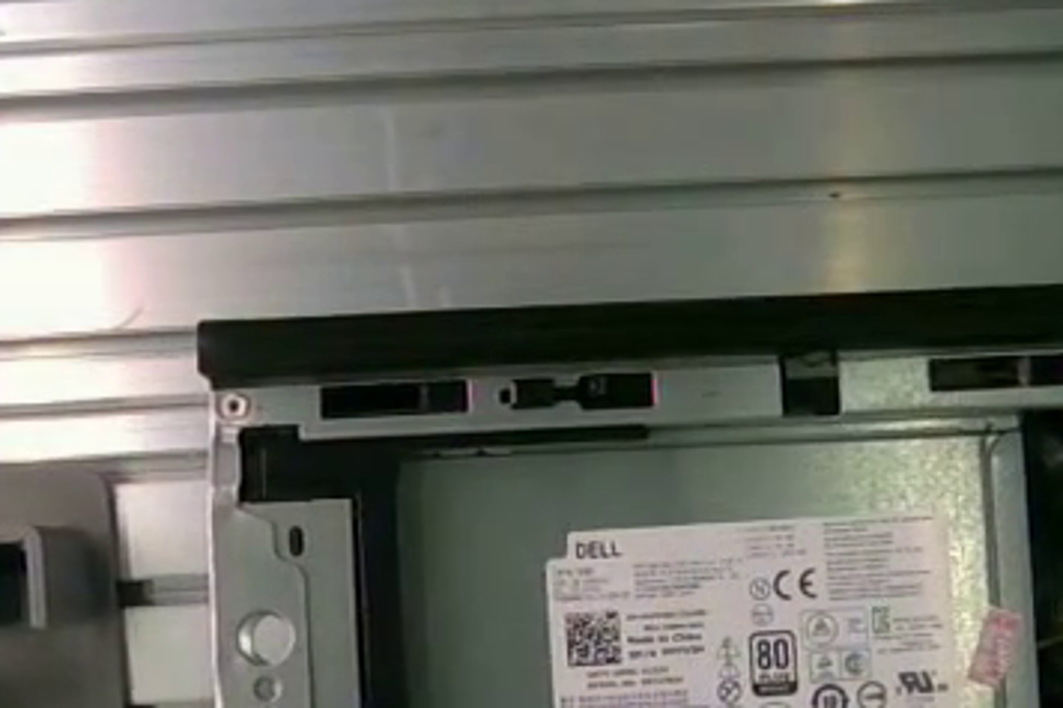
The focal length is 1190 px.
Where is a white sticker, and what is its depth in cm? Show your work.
Location: (804, 631)
Endpoints: (554, 646), (950, 624)
Apparent size = √((950 - 554)² + (646 - 624)²) = 397 px
Actual size ≈ 7.6 cm
Depth = focal length · actual size / apparent size = 1190 · 7.6 / 397 = 22.8 cm
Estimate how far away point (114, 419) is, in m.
0.380
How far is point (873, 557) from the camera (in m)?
0.224
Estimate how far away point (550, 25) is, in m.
0.386
